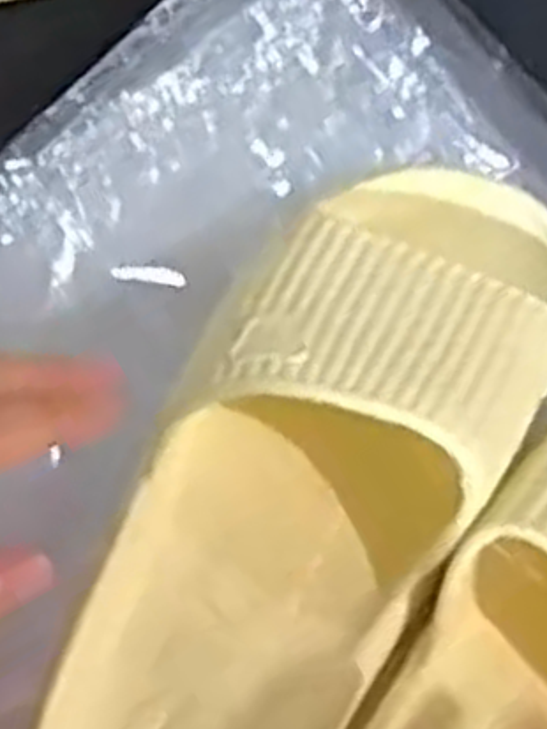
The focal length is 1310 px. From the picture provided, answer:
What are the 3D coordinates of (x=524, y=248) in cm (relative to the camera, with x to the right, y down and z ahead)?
(8.3, -3.8, 44.0)

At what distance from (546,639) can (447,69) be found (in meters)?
0.205

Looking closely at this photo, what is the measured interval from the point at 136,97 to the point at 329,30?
0.070 m

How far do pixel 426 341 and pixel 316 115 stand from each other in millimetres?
117

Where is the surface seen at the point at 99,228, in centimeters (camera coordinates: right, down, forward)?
(-6.0, -4.6, 45.7)

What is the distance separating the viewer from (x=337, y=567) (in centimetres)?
40.5

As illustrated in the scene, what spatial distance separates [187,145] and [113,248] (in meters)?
0.044

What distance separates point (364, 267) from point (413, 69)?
0.103 m

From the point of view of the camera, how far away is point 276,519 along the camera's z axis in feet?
1.333

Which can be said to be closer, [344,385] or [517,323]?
[344,385]

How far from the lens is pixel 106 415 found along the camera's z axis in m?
0.339

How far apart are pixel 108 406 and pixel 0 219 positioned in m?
0.133

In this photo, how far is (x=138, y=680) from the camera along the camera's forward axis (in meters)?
0.378

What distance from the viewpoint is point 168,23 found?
0.464m

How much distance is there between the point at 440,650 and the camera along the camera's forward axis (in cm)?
38.1

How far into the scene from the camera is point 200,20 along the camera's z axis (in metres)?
0.464

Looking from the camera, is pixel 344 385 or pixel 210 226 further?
pixel 210 226

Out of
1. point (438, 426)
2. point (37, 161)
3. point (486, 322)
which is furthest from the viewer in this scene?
point (37, 161)

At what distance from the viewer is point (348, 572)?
0.405 meters

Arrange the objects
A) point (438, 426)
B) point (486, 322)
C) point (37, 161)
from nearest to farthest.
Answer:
point (438, 426) < point (486, 322) < point (37, 161)

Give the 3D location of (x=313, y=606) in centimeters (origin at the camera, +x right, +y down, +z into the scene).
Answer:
(1.2, 7.4, 39.6)

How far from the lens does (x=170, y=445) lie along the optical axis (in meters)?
0.401

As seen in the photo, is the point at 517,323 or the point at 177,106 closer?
the point at 517,323
